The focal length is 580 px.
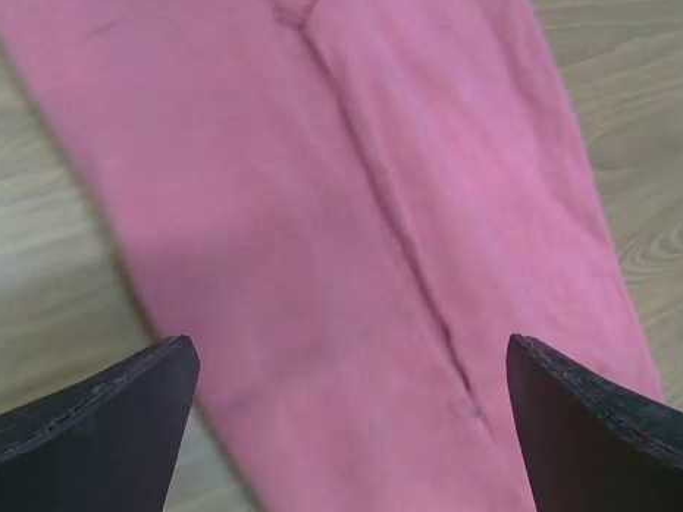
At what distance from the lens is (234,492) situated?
21.9 centimetres

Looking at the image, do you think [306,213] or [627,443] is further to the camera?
[306,213]

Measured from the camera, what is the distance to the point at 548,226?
0.308 m

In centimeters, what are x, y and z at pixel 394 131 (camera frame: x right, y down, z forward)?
(2.4, -5.7, 26.4)

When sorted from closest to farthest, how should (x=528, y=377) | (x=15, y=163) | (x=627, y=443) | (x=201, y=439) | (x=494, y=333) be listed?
(x=627, y=443)
(x=528, y=377)
(x=15, y=163)
(x=201, y=439)
(x=494, y=333)

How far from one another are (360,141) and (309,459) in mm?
138

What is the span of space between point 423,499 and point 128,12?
23.6cm

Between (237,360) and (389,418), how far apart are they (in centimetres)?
7.7

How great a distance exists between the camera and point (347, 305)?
0.248 m

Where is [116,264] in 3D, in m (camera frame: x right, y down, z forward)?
(-0.079, 0.003, 0.206)

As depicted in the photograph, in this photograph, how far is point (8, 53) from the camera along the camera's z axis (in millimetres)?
195

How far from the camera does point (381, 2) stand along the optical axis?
0.265 metres

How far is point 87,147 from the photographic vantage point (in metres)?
0.204

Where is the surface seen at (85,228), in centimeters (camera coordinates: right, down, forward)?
(-8.7, -0.9, 20.2)

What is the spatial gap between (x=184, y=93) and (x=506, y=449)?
0.736 ft

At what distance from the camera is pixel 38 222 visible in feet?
0.642

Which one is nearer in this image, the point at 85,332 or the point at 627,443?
the point at 627,443

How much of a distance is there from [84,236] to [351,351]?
0.373ft

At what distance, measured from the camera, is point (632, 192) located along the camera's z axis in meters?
0.345

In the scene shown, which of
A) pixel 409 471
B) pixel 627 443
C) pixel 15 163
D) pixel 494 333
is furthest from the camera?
pixel 494 333

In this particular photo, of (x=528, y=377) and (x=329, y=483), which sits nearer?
(x=528, y=377)

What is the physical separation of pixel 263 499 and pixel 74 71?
0.564 ft

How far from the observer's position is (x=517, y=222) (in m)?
0.297
